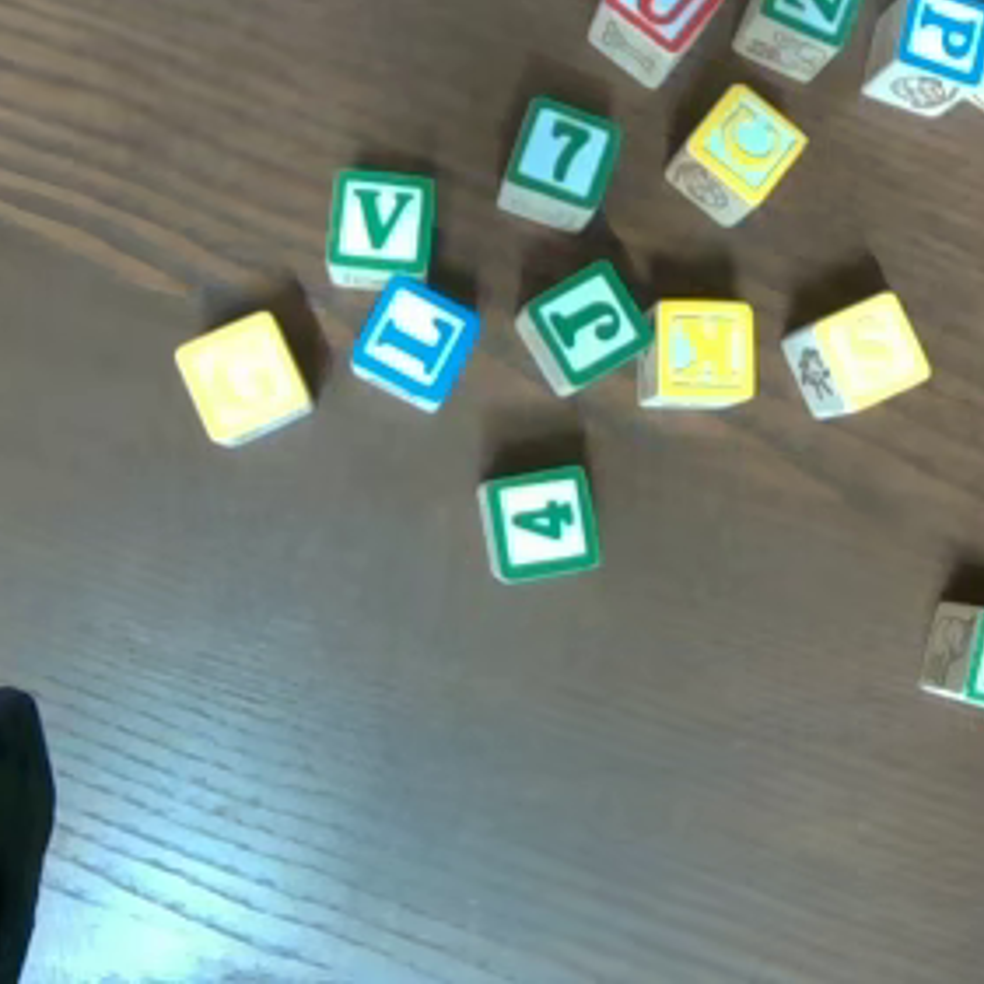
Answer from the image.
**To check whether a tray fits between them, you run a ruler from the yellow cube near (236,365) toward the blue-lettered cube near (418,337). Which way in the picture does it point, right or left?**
right

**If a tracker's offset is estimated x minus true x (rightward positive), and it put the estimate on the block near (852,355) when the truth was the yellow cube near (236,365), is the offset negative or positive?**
positive

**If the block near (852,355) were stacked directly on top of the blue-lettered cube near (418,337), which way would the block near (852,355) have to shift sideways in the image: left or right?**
left

